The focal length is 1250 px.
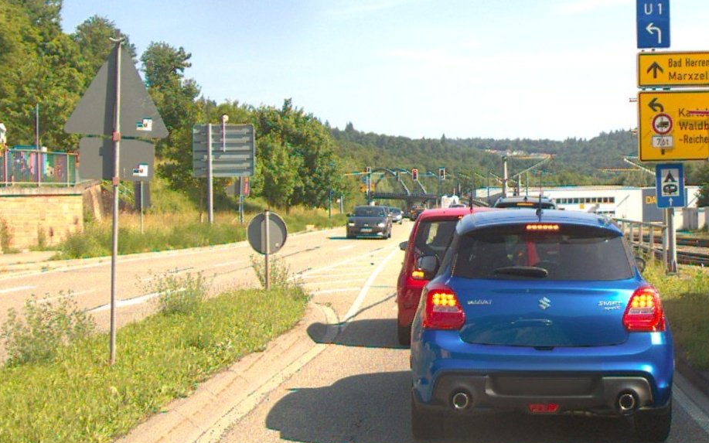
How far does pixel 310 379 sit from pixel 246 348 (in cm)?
89

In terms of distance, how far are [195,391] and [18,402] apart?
5.18 ft

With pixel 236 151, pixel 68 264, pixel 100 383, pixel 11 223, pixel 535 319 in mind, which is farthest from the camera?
pixel 236 151

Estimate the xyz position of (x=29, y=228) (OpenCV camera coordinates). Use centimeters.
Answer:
(-905, 18, 3578)

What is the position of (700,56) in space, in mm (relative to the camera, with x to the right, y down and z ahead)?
(6042, -2733, 21346)

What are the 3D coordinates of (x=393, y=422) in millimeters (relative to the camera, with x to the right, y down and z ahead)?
(278, 1369, 8960)

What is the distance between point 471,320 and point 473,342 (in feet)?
0.65

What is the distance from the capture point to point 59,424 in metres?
7.54

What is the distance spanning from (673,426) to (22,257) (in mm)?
27224

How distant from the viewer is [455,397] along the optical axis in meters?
7.89

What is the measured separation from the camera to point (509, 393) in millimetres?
7774

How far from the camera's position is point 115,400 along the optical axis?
8.61m

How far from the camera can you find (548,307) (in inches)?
296

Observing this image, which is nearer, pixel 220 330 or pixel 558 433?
pixel 558 433

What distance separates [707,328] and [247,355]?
15.5 ft

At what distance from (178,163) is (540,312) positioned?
62.0m

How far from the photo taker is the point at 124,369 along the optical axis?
9.93 m

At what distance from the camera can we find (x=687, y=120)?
21.4 m

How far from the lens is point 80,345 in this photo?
1161 centimetres

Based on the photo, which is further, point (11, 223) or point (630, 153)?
point (11, 223)

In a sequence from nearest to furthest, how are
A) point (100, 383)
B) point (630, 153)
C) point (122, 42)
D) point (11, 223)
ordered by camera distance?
point (100, 383), point (122, 42), point (630, 153), point (11, 223)

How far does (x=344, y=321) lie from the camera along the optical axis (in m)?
16.5

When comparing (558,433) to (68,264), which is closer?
(558,433)
